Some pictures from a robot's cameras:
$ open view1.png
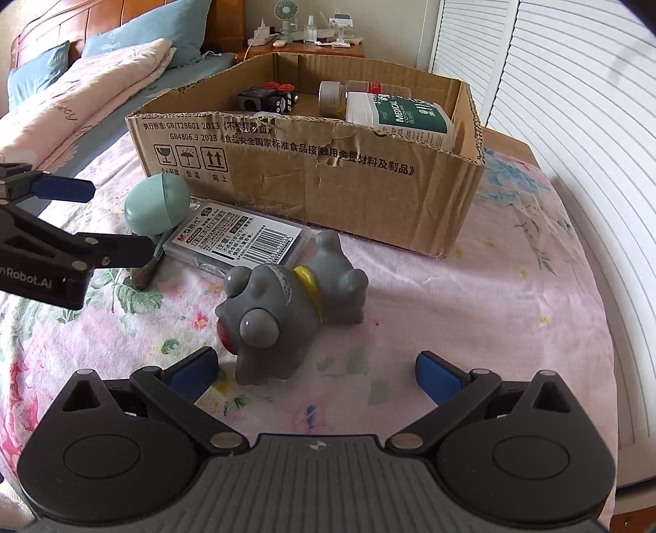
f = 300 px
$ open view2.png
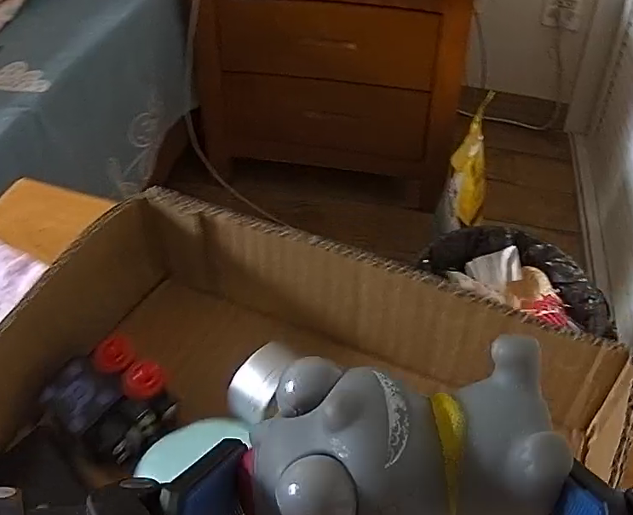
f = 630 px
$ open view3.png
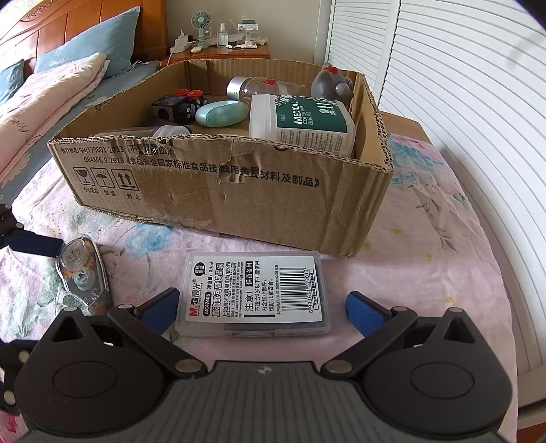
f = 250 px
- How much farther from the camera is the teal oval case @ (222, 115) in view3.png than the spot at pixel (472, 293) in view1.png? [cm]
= 6.0
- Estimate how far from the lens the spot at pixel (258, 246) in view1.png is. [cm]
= 18.7
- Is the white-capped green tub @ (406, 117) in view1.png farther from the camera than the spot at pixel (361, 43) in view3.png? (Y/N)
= N
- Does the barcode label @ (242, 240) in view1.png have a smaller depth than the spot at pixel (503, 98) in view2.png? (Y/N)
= Y
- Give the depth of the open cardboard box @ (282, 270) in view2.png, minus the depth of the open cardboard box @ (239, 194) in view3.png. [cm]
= 15.9
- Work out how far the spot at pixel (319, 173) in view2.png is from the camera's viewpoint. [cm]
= 129.1
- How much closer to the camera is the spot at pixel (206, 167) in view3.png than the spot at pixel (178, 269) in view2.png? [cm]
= 20.6
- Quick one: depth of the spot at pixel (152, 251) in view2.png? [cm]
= 33.3
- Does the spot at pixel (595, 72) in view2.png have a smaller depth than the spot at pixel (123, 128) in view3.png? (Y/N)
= N
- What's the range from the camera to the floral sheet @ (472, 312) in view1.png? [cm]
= 17.1
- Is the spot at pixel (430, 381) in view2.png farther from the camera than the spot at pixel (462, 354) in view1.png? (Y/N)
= Y
